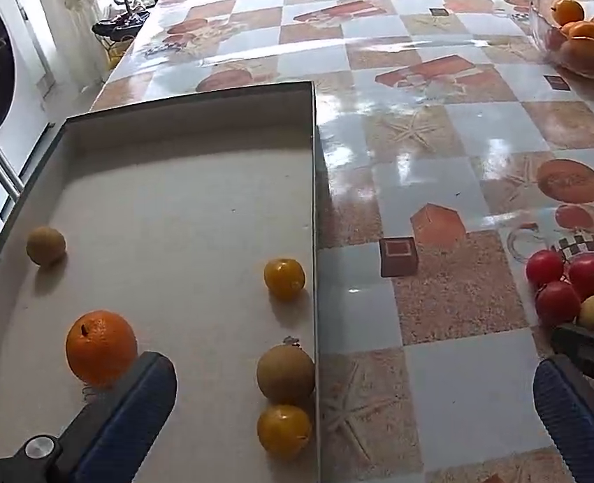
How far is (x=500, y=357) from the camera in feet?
0.604

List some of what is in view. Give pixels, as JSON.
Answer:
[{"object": "grey tray", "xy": [307, 174]}]

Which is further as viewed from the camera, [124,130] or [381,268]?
[124,130]

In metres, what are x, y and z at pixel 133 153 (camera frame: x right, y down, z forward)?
(-0.130, -0.068, 0.318)

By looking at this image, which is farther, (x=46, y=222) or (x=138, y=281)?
(x=46, y=222)

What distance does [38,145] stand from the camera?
1.377m

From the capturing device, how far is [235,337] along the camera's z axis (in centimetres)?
21.0

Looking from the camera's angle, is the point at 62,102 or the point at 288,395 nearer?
the point at 288,395

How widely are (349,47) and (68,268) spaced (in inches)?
12.36

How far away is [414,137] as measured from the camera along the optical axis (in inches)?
11.36

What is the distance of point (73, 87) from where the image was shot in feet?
5.329

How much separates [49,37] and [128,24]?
0.480 metres

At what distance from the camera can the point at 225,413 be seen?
0.186 metres

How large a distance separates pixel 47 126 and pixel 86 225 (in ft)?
4.987

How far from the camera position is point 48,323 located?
0.229m

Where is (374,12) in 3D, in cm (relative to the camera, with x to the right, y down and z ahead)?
(8.2, -26.0, 43.6)

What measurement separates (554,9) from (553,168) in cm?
22.9

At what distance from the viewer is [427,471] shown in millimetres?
158
